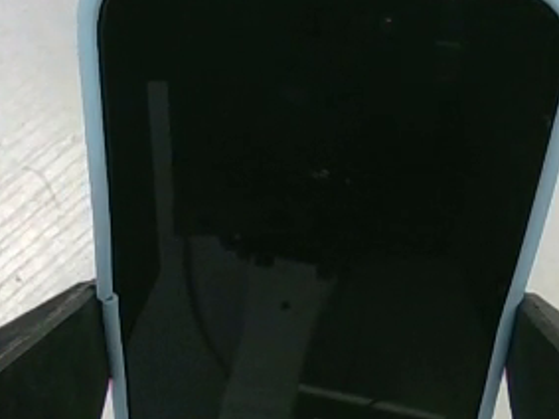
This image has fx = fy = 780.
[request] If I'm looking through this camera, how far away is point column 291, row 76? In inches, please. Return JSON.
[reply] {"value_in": 4.5}
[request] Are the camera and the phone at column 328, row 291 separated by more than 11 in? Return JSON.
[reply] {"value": false}
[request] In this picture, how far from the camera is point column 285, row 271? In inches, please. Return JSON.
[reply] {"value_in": 5.2}
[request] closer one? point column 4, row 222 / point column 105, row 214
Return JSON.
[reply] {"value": "point column 105, row 214"}
